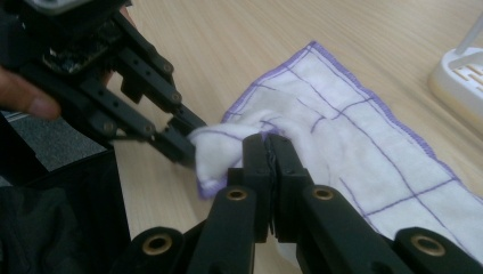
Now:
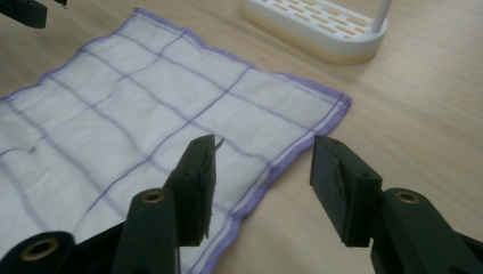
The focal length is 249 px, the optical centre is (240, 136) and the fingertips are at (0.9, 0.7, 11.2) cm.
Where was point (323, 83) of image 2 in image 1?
out of view
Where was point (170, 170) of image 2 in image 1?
out of view
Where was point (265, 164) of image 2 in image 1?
out of view
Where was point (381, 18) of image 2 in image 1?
out of view
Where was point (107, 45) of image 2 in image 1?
[282, 80]
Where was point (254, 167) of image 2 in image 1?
out of view
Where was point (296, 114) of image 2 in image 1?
out of view
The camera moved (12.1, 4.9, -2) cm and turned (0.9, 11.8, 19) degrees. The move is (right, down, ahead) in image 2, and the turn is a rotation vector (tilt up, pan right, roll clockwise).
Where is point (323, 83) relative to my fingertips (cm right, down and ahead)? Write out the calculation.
Match in image 1: out of view, so can't triangulate
Depth by eye ≈ 22.3 cm
Right of the camera = (x - centre x) * depth / focal length = (323 - 240) * 22.3 / 249 = 7.4 cm
Down from the camera = (y - centre y) * depth / focal length = (83 - 136) * 22.3 / 249 = -4.7 cm
Offset = (right, down, depth) - fingertips = (7.4, -4.7, 22.3) - (0.9, 0.7, 11.2) = (6.5, -5.4, 11.1) cm
Between the fingers? no
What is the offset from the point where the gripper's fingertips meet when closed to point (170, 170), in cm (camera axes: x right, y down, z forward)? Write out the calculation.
Match in image 1: out of view, so can't triangulate
Depth by eye ≈ 18.4 cm
Right of the camera = (x - centre x) * depth / focal length = (170 - 240) * 18.4 / 249 = -5.2 cm
Down from the camera = (y - centre y) * depth / focal length = (170 - 136) * 18.4 / 249 = 2.5 cm
Offset = (right, down, depth) - fingertips = (-5.2, 2.5, 18.4) - (0.9, 0.7, 11.2) = (-6.1, 1.8, 7.2) cm
Between the fingers? no
